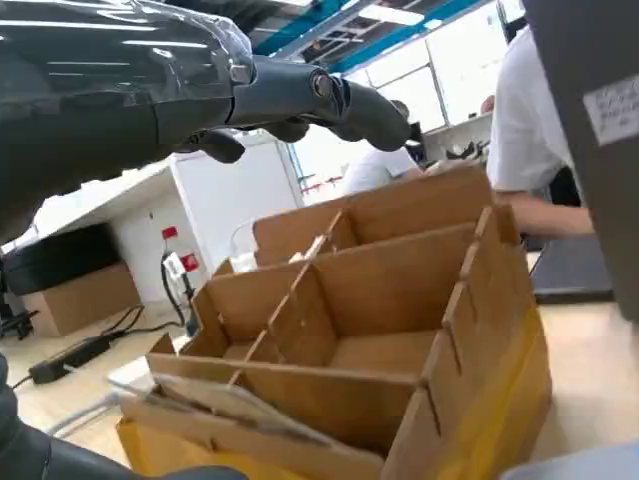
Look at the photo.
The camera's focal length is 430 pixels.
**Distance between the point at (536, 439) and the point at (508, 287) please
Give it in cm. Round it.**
Just about 7 centimeters.

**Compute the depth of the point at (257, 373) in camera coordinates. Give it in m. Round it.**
0.18 meters or so.

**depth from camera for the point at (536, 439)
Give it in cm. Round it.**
I'd say 20 centimeters.

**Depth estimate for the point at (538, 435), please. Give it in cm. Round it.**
The point at (538, 435) sits about 20 centimeters away.

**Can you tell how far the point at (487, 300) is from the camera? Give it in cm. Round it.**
Roughly 17 centimeters.

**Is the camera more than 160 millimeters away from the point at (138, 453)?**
yes

